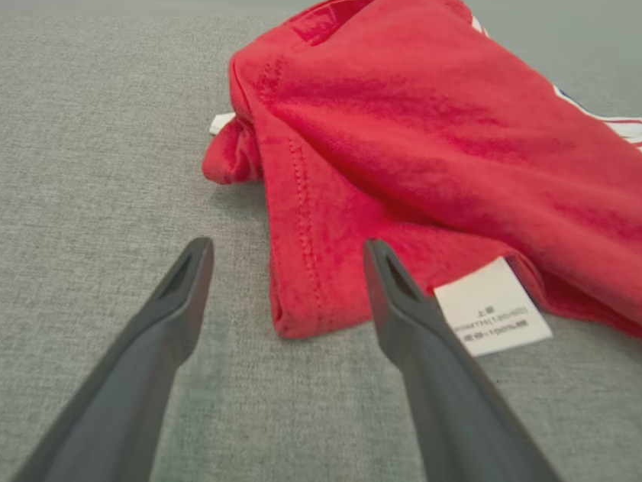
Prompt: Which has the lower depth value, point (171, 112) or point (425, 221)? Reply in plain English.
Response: Looking at point (171, 112) and point (425, 221), what sits nearer the lens is point (425, 221).

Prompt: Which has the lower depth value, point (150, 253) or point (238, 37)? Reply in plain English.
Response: Looking at point (150, 253) and point (238, 37), what sits nearer the lens is point (150, 253).

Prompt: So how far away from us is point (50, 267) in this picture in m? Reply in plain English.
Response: Relative to the camera, point (50, 267) sits at a depth of 0.122 m.

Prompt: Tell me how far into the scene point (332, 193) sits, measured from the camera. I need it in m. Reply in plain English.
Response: Relative to the camera, point (332, 193) sits at a depth of 0.139 m.

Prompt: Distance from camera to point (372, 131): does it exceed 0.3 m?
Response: No

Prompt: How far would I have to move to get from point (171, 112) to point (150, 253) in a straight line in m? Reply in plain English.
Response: distance from point (171, 112) to point (150, 253) is roughly 0.088 m

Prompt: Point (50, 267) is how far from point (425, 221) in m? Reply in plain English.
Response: A string stretched from point (425, 221) to point (50, 267) would measure 0.143 m.

